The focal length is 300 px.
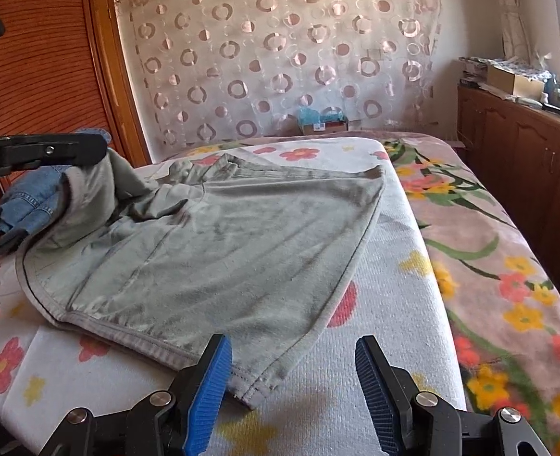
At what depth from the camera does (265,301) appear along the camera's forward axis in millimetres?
152

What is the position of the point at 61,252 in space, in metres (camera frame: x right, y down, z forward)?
(-0.178, 0.013, 0.202)

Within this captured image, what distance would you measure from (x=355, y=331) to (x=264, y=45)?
2.188 meters

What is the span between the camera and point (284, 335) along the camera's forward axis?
131mm

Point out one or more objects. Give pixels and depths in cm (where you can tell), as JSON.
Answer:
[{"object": "pinkish blanket", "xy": [488, 247], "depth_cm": 54.3}, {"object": "bed", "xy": [325, 445], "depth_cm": 8.9}, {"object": "ribbed wooden panel", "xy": [31, 84]}, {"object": "sheer curtain", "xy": [286, 45], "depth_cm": 184.7}, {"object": "grey-green pants", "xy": [219, 257], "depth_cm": 19.1}]

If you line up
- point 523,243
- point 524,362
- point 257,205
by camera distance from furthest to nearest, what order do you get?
point 523,243 > point 524,362 > point 257,205

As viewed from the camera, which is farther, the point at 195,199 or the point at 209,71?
the point at 209,71

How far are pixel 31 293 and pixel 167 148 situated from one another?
2436 millimetres

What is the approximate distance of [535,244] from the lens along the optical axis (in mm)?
1101

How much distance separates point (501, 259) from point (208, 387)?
0.632 meters

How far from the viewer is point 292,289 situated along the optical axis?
0.157 metres

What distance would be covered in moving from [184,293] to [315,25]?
2148 mm

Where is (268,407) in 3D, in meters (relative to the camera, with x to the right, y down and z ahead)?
(-0.005, 0.070, 0.106)

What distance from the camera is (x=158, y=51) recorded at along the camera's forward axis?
1.927 m

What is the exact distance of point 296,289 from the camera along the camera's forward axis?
155 mm

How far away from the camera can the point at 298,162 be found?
33.0cm

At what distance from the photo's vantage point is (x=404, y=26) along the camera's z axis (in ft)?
5.315

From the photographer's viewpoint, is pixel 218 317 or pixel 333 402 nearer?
pixel 333 402
